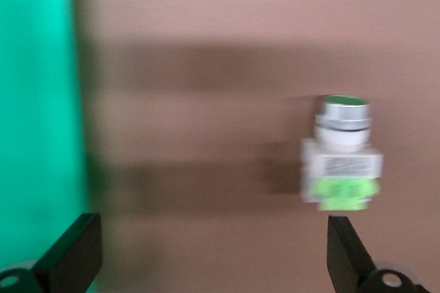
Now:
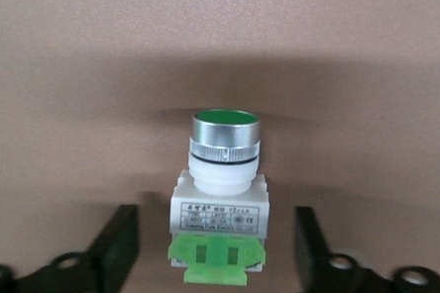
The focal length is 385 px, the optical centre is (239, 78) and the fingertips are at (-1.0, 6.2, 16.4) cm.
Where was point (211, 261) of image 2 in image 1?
[342, 195]
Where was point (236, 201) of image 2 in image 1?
[357, 155]
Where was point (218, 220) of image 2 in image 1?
[346, 168]
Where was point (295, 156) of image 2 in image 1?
[385, 125]
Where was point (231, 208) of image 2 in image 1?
[354, 160]
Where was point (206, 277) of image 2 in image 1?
[338, 206]
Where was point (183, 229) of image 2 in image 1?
[325, 175]
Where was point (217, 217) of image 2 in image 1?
[346, 166]
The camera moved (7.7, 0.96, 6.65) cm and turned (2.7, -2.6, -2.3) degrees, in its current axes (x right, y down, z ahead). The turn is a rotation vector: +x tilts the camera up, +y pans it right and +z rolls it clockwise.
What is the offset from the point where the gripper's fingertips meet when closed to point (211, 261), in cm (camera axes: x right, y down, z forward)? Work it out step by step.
In image 1: (342, 195)
Lens distortion: small
Corrected for the turn = (342, 195) rotated by (-2.7, 2.6, 2.3) degrees = (357, 221)
Shift in x = 357 - 211 = 146 px
Pixels from centre = 357 - 239 = 118 px
Depth = (focal length * move right - pixels from centre * move ahead) / shift = (385 * 7.7 - 118 * 6.65) / 146 = (2964.5 - 784.7) / 146 = 2179.8 / 146 = 14.9 cm
Right of the camera = (x - centre x) * depth / focal length = (211 - 239) * 14.9 / 385 = -1.1 cm
Down from the camera = (y - centre y) * depth / focal length = (261 - 78) * 14.9 / 385 = 7.1 cm
From the fingertips = (right, down, depth) - fingertips = (-1.1, 7.1, 14.9) - (-1.0, 6.2, 16.4) = (-0.1, 0.9, -1.5) cm
Between the fingers? yes
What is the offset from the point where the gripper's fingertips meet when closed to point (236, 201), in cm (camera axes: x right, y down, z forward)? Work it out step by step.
In image 1: (357, 155)
Lens distortion: small
Corrected for the turn = (357, 155) rotated by (-2.7, 2.6, 2.3) degrees = (374, 181)
Shift in x = 374 - 236 = 138 px
Pixels from centre = 374 - 239 = 135 px
Depth = (focal length * move right - pixels from centre * move ahead) / shift = (385 * 7.7 - 135 * 6.65) / 138 = (2964.5 - 897.75) / 138 = 2066.75 / 138 = 15.0 cm
Right of the camera = (x - centre x) * depth / focal length = (236 - 239) * 15.0 / 385 = -0.1 cm
Down from the camera = (y - centre y) * depth / focal length = (201 - 78) * 15.0 / 385 = 4.8 cm
From the fingertips = (right, down, depth) - fingertips = (-0.1, 4.8, 15.0) - (-1.0, 6.2, 16.4) = (0.9, -1.4, -1.4) cm
Between the fingers? maybe
